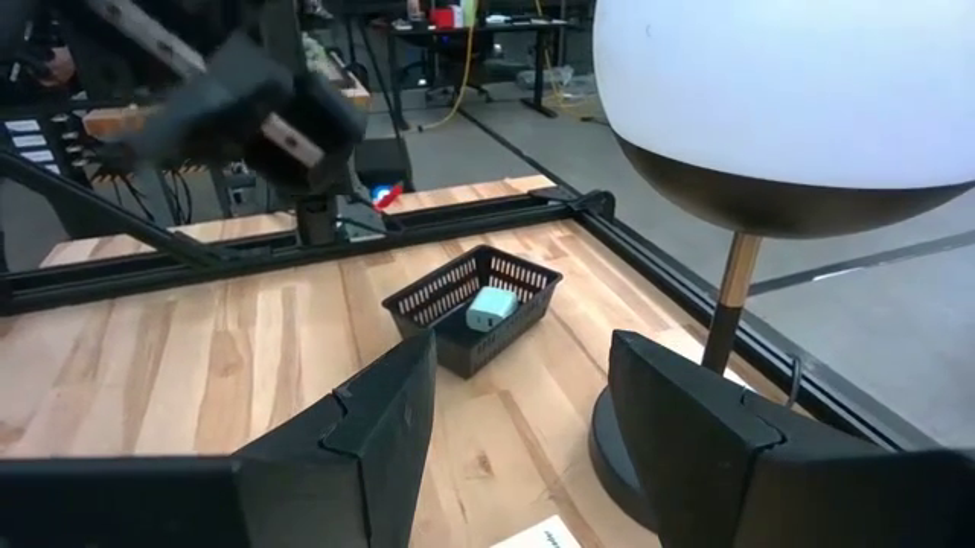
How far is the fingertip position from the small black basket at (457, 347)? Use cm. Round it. Approximately 34 cm.
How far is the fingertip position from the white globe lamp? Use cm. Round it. Approximately 15 cm.
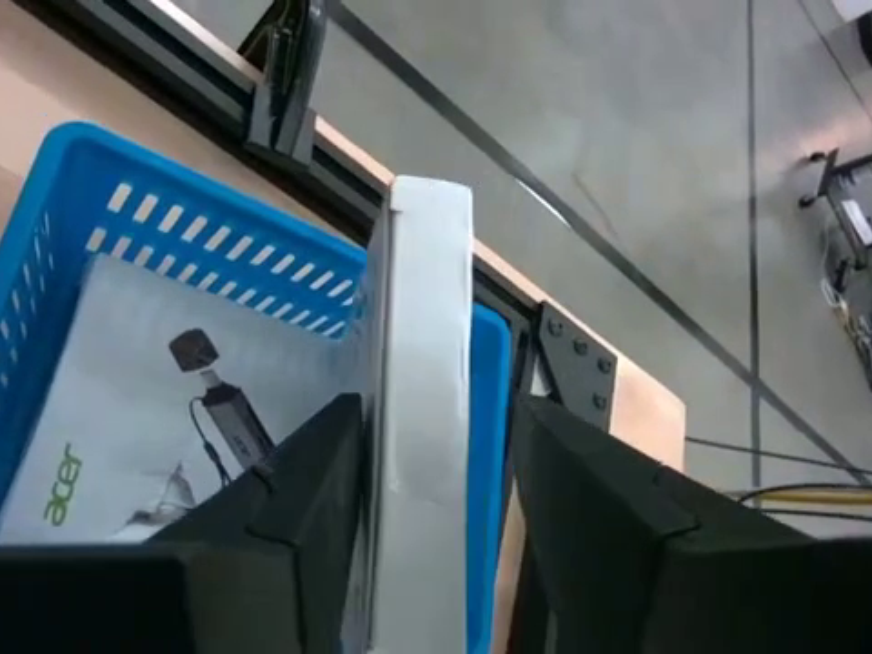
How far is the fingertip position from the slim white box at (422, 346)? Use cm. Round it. Approximately 2 cm.
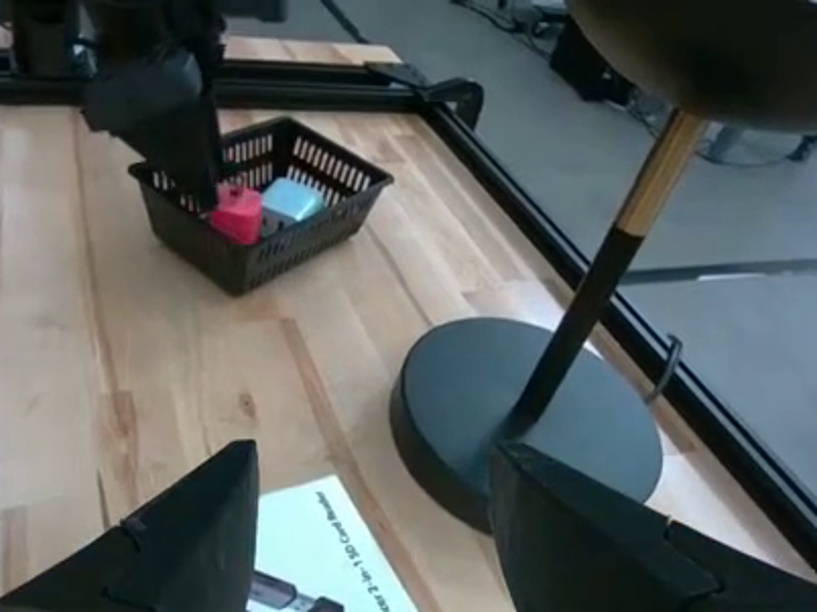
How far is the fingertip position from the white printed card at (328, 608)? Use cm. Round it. Approximately 17 cm.
